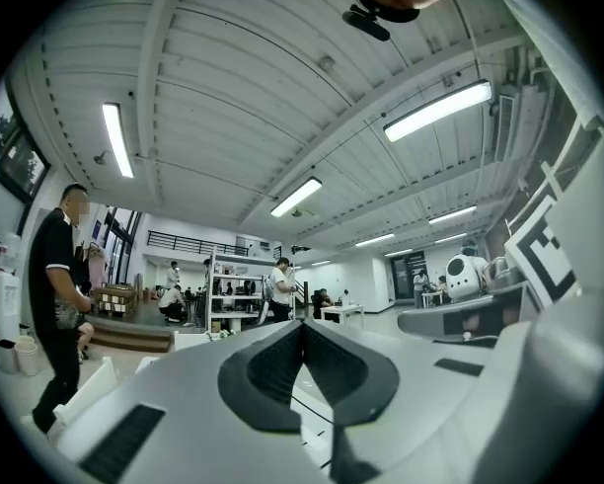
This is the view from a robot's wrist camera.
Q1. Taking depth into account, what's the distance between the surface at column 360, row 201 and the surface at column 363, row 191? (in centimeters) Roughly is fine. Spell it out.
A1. thirty-eight centimetres

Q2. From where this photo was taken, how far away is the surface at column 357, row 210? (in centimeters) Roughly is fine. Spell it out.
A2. three hundred nineteen centimetres

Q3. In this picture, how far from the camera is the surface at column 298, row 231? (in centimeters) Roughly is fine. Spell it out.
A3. four hundred fifty-four centimetres

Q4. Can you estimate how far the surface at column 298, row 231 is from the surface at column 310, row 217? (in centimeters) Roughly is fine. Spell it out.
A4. ninety-five centimetres

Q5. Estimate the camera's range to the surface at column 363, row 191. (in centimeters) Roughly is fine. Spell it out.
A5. two hundred sixty-four centimetres

